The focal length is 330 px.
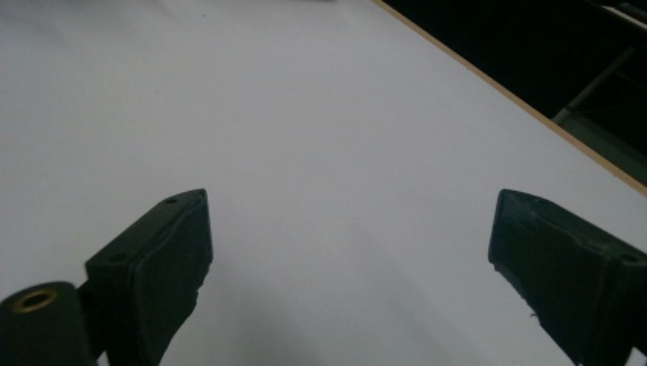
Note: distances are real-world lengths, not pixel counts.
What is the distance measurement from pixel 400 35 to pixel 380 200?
0.31 metres

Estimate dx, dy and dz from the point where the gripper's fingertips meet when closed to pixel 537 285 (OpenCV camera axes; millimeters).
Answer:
(42, 18, -35)

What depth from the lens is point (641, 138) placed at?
134.0 centimetres

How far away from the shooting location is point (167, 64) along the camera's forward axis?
224mm

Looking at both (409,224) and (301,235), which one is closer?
(301,235)

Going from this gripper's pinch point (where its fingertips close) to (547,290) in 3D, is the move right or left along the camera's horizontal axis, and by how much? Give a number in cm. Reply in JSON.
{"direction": "right", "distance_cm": 4.2}

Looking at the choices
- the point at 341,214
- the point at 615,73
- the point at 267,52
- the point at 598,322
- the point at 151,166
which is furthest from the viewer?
the point at 615,73

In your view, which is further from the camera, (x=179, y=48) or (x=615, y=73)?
(x=615, y=73)

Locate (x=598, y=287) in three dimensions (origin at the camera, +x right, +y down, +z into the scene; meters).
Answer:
(0.052, 0.020, 0.062)

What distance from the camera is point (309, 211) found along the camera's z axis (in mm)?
178

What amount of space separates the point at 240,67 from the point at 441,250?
0.19m

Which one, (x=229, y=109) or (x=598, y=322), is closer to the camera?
(x=598, y=322)

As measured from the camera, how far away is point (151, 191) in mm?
154

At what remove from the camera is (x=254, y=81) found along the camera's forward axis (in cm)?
24.4

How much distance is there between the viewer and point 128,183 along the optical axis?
0.501 ft

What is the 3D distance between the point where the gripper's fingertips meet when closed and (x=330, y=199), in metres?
0.08

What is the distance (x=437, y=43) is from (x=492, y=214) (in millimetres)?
372

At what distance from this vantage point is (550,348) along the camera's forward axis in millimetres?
168

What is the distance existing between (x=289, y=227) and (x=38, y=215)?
0.336 ft

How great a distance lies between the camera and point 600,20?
896mm

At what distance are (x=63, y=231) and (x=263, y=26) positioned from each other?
0.828 ft

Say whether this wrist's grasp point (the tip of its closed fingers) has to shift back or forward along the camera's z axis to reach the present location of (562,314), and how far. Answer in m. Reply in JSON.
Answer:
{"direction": "back", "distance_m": 0.042}

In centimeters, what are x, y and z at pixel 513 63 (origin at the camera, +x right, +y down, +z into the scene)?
(85.7, -53.8, 148.3)

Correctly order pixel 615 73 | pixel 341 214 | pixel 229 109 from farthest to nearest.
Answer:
1. pixel 615 73
2. pixel 229 109
3. pixel 341 214

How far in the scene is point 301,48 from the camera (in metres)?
0.31

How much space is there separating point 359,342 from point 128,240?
0.346 feet

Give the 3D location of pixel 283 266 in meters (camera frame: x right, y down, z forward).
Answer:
(-0.018, 0.038, 0.151)
